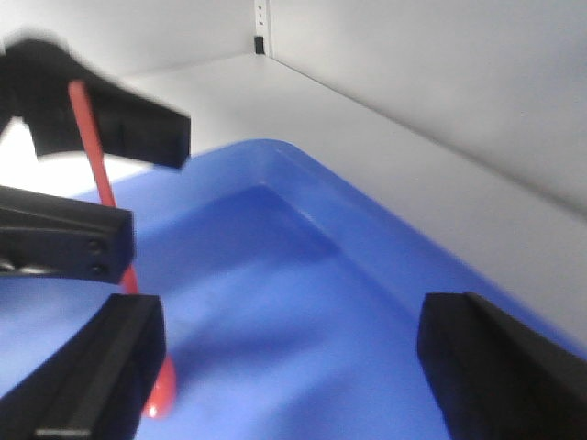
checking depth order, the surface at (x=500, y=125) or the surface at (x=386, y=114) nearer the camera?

The surface at (x=500, y=125).

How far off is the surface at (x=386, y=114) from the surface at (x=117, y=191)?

About 286 mm.

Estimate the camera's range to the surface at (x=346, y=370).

About 226 mm.

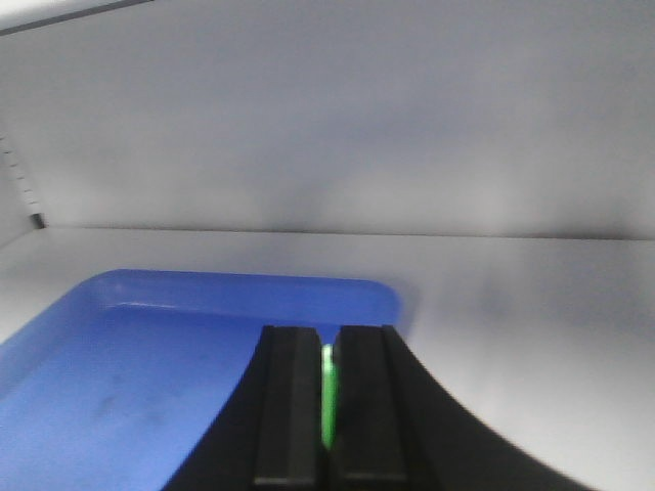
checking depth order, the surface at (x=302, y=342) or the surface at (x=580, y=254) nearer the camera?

The surface at (x=302, y=342).

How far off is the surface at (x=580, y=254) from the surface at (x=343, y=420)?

About 413 mm.

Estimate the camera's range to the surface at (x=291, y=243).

About 559 mm.

